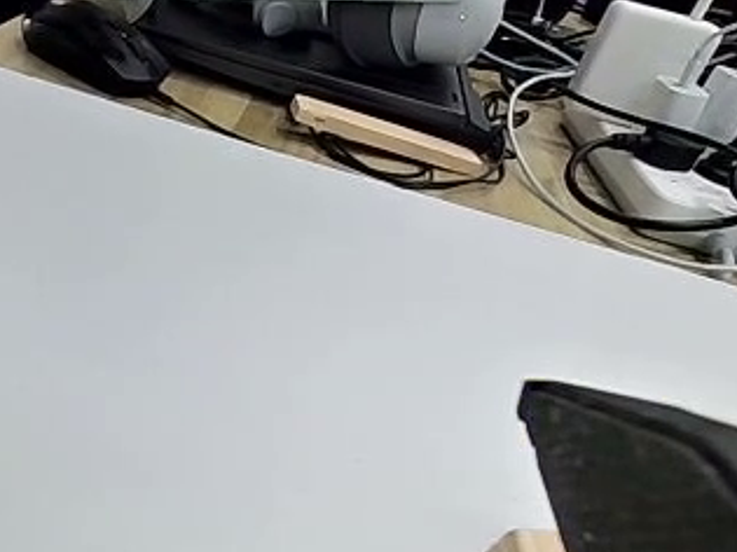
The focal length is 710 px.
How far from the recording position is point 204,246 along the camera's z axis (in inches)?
13.27

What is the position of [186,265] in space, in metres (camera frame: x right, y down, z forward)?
(-0.082, -0.006, 0.318)

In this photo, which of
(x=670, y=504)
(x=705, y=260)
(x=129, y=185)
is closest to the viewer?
(x=670, y=504)

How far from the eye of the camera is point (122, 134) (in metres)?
0.414

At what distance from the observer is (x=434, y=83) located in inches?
23.08

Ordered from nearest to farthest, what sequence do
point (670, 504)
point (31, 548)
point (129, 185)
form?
point (670, 504)
point (31, 548)
point (129, 185)

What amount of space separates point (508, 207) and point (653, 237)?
0.097 metres

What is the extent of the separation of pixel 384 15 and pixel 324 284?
0.909 feet

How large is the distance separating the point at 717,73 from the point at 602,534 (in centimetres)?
53.6

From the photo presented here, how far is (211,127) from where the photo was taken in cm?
47.5

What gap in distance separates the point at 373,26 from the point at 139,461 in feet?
1.380

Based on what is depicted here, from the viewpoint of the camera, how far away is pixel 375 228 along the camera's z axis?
408mm

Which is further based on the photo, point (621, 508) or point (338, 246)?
point (338, 246)

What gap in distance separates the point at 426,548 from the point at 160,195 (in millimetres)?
230

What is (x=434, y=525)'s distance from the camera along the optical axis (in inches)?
9.16

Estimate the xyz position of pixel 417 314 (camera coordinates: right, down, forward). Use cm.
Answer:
(2.2, 1.8, 34.5)

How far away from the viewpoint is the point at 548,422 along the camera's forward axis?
96 millimetres

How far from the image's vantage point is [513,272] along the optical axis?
40.9 centimetres

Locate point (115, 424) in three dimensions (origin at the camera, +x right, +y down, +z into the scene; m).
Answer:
(-0.083, 0.048, 0.221)

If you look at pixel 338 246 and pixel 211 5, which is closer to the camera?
pixel 338 246

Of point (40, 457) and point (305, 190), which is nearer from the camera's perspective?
point (40, 457)

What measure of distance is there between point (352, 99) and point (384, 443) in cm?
33.6

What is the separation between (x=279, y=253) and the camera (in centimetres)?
35.2
